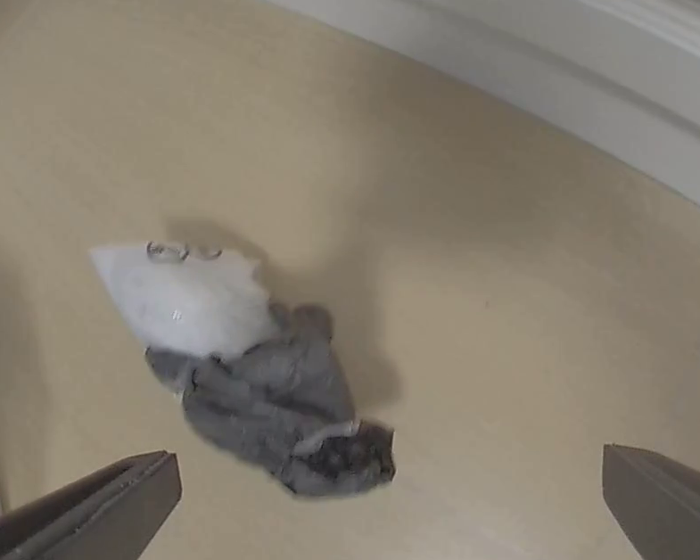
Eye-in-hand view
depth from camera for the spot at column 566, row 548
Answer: Around 24.7cm.
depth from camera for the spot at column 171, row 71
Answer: That's 39.7cm.
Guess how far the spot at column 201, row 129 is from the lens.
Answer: Around 37.2cm.
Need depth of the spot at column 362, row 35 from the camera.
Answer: 35.3cm or so.
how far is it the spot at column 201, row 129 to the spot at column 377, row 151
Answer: It's about 15.6cm.
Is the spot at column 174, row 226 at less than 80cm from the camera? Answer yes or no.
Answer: yes
